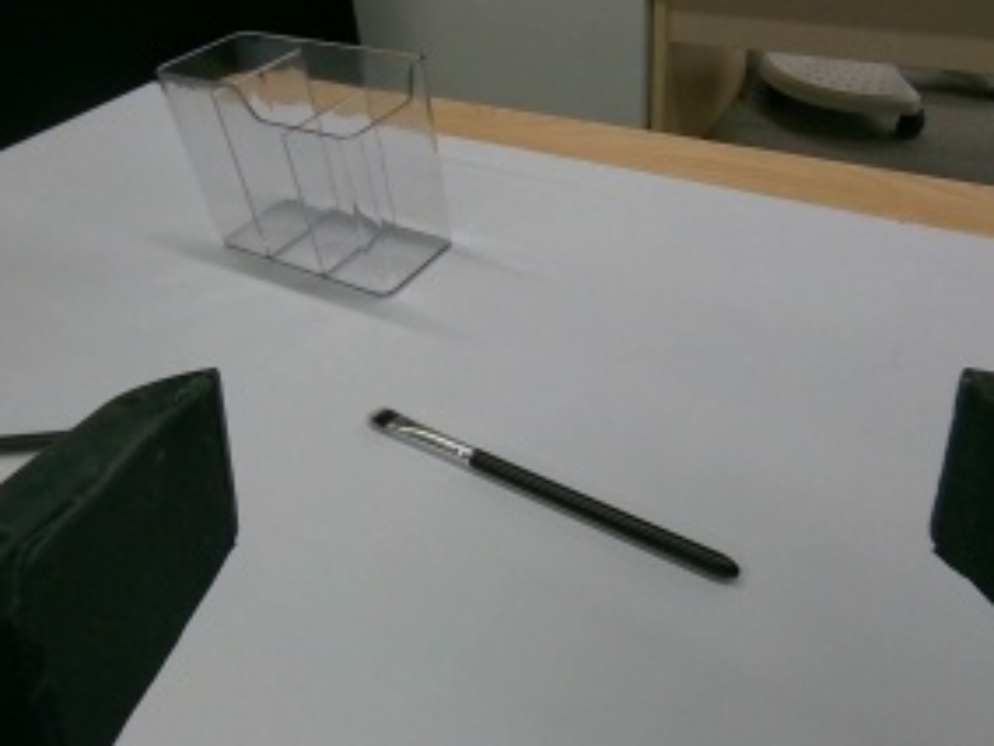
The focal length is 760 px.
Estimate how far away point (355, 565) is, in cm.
25.8
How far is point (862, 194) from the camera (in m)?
0.454
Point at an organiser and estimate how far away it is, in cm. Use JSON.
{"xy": [348, 159], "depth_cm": 32.9}
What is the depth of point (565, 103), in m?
1.628
